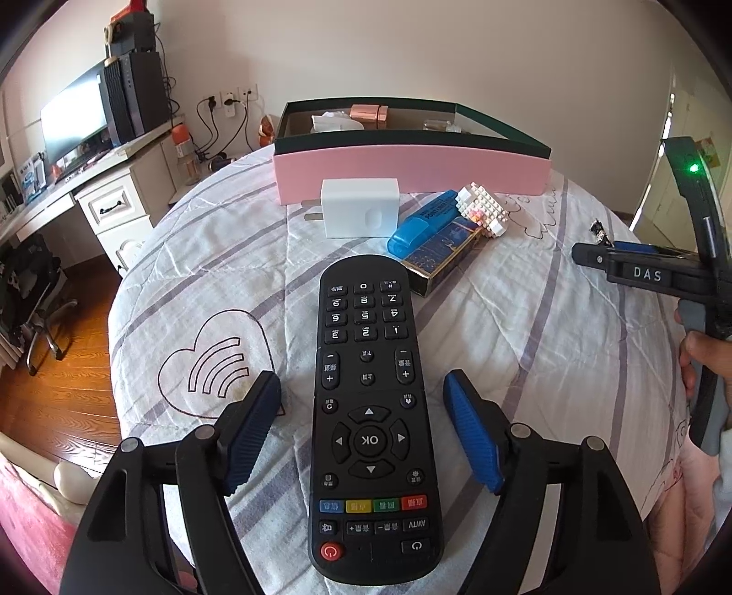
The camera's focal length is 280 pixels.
nearer item, the pink box at 412,170 vs the white charger at 359,208: the white charger
nearest pick (the brick model at 485,208, the dark blue carton at 439,261): the dark blue carton
line length the dark blue carton at 439,261 to the brick model at 485,208: 6.5 cm
